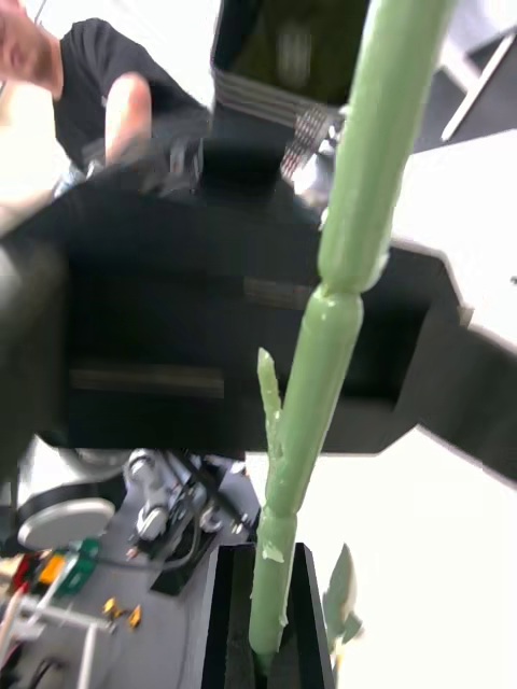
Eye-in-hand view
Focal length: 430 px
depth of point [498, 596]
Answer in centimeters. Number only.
35.2
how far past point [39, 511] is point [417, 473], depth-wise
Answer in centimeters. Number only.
13.6
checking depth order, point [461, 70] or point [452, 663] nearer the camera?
point [452, 663]
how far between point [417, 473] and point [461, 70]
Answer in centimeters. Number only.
255.6
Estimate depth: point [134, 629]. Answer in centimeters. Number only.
281.7
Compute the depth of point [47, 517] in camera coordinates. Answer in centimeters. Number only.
35.0
